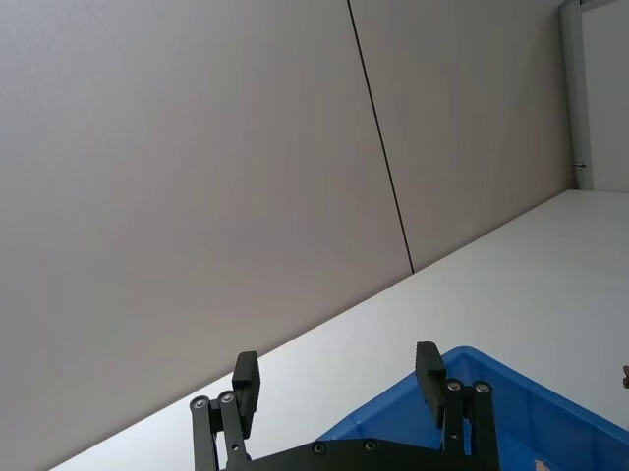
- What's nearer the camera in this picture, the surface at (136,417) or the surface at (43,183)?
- the surface at (43,183)
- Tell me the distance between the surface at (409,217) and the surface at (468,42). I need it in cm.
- 30.3 centimetres
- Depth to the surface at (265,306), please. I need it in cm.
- 54.1 centimetres
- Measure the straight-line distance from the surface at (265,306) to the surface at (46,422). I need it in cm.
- 28.0 centimetres
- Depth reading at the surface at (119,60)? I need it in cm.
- 42.2 centimetres
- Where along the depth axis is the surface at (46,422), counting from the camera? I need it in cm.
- 43.2 centimetres
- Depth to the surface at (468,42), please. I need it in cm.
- 63.0 centimetres
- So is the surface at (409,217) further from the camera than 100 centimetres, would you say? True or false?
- false
